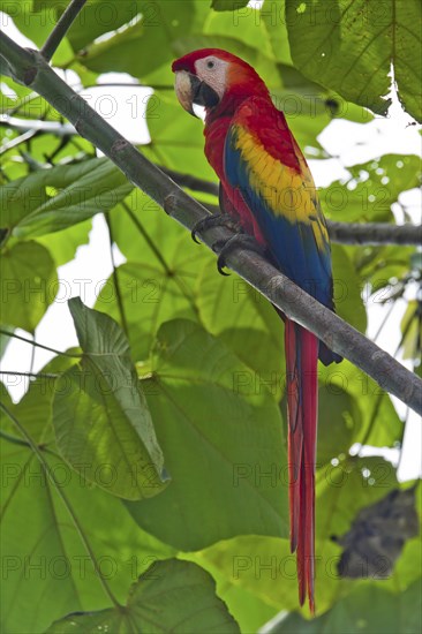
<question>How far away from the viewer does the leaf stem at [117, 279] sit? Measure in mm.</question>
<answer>2247 millimetres</answer>
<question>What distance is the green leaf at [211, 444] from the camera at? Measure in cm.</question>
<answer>210.9 centimetres</answer>
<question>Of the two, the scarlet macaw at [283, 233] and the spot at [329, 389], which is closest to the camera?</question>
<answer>The scarlet macaw at [283, 233]</answer>
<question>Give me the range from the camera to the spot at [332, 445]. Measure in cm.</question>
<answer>228.1 centimetres</answer>
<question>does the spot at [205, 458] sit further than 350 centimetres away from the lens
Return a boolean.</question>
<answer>False</answer>
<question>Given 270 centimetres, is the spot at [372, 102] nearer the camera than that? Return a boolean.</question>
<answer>True</answer>
